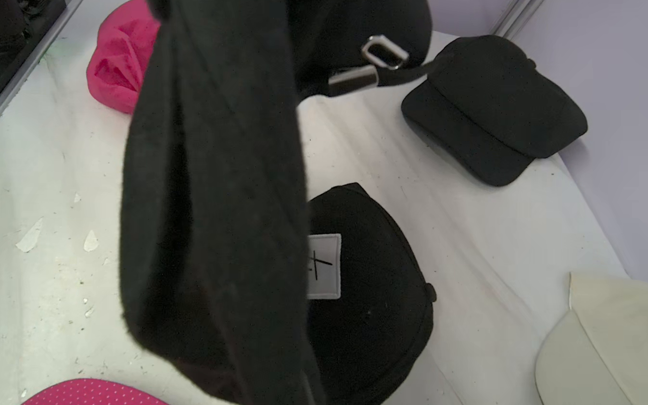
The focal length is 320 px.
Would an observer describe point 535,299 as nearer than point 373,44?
No

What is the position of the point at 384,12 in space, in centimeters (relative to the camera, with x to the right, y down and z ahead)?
(2.2, -6.6, 12.7)

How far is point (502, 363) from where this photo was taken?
1.042 ft

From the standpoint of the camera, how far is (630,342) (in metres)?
0.335

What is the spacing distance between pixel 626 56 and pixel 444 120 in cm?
27.1

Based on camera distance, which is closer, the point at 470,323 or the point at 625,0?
the point at 470,323

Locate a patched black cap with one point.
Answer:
(372, 305)

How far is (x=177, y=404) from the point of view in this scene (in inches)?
8.54

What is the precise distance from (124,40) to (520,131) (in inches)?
19.43

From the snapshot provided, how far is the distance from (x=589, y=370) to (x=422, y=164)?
0.242 metres

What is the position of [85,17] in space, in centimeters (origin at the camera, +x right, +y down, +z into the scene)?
(-32.0, -23.2, 39.6)

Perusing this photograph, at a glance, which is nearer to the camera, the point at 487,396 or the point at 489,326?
the point at 487,396

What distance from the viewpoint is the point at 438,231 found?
37.9 centimetres

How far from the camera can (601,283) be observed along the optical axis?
0.382 m

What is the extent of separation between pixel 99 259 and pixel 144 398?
116mm

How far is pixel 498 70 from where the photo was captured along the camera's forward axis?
46.3 centimetres

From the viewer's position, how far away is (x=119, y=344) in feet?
0.731

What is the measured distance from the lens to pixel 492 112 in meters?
0.462
